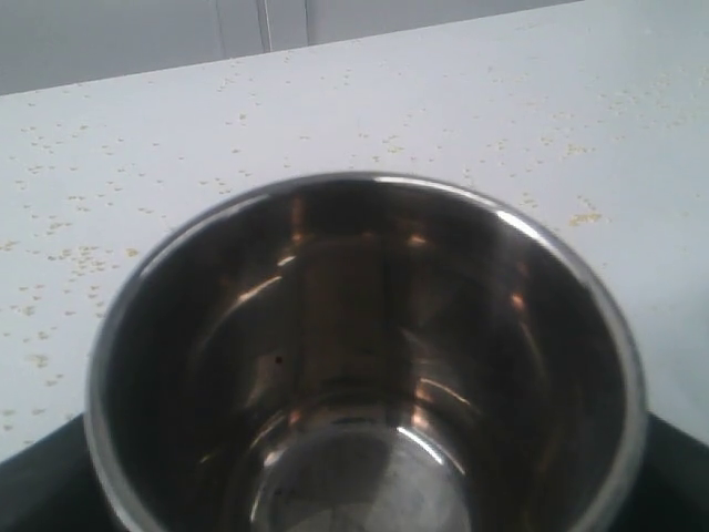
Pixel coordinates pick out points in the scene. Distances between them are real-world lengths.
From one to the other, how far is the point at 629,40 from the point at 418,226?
0.318 m

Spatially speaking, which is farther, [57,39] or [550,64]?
[57,39]

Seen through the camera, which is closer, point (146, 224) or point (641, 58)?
point (146, 224)

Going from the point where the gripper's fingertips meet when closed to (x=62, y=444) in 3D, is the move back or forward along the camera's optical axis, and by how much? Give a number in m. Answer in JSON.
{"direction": "back", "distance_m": 0.049}

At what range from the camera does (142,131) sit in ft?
0.884

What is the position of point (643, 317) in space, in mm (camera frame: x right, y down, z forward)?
(92, 24, 175)

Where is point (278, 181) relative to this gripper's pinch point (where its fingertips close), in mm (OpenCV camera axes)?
(-34, -58, 117)

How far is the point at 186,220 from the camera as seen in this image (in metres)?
0.216

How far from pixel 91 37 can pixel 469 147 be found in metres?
0.597

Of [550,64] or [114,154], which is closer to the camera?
[114,154]

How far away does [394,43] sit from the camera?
35.1 cm

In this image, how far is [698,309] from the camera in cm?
17.7

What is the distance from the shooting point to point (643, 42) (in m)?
0.348

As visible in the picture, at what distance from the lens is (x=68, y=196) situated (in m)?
0.228

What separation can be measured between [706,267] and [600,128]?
0.099m

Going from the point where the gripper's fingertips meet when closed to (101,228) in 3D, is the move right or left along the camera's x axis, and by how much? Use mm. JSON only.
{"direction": "left", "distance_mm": 99}

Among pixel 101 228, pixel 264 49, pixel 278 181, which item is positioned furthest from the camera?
pixel 264 49

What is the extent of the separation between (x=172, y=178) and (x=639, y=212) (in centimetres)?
19.3

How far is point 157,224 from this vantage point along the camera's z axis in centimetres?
21.3

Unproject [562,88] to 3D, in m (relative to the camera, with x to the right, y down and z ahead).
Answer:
(0.115, -0.084, 0.301)

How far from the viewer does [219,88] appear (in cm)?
30.5

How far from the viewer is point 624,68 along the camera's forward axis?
319 mm

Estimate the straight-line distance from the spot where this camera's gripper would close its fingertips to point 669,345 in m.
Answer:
0.105

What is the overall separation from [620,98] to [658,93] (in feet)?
0.071

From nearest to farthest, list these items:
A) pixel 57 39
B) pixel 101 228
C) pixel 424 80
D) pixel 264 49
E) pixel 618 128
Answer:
pixel 101 228 < pixel 618 128 < pixel 424 80 < pixel 57 39 < pixel 264 49

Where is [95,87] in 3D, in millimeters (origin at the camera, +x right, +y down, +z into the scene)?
(-143, -86, 306)

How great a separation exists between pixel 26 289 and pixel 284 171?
0.108 meters
